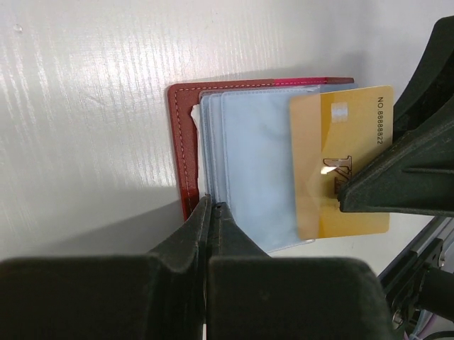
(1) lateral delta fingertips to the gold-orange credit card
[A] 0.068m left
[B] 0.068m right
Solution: B
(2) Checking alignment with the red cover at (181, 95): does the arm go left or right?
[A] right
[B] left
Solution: B
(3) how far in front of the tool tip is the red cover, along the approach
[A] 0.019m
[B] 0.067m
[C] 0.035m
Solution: C
